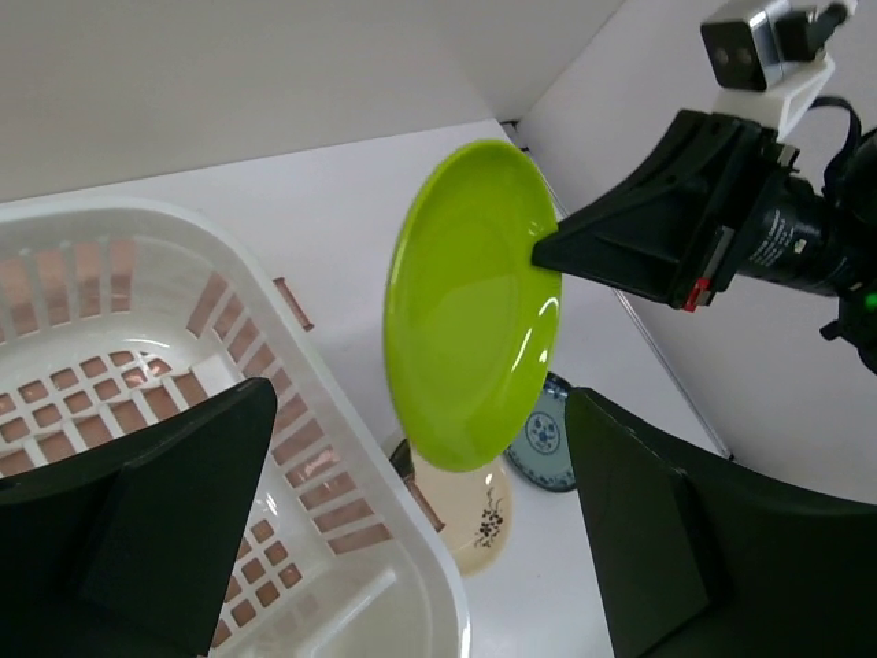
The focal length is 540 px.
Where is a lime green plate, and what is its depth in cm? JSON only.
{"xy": [470, 311], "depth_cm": 26.9}
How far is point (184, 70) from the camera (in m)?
0.45
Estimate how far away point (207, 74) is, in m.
0.46
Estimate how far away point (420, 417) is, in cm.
22.7
